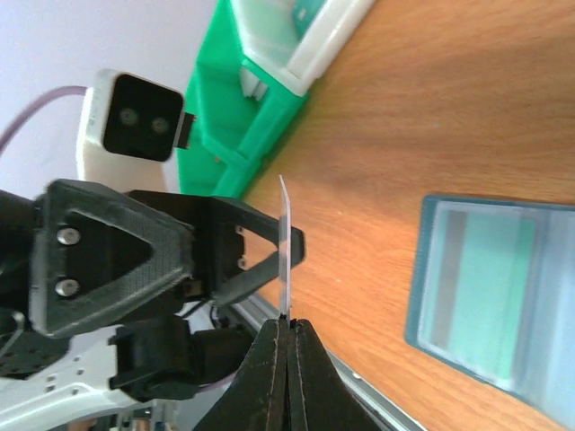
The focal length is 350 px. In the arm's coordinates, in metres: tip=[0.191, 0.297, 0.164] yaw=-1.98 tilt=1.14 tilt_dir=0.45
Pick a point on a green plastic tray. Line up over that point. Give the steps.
Green plastic tray: pixel (238, 129)
Spot straight below the gripper: (542, 311)
Offset right in the picture ≈ -0.298 m
Offset up in the picture ≈ 0.197 m
Picture right, in the arm's axes = (cos(yaw), sin(yaw)) = (cos(-1.98), sin(-1.98)) = (-0.398, -0.917)
Picture up, in the arm's axes = (-sin(yaw), cos(yaw)) = (0.917, -0.398)
Move = offset right × picture right + offset up × picture up = -0.298 × (-0.398, -0.917) + 0.197 × (0.917, -0.398) = (0.299, 0.195) m
Target = tip + move = (0.191, 0.297) + (0.299, 0.195) = (0.490, 0.492) m
Distance to move = √(0.299² + 0.195²) = 0.357 m
Lined up before moving (within 0.02 m)? 0.357 ≥ 0.02, so no
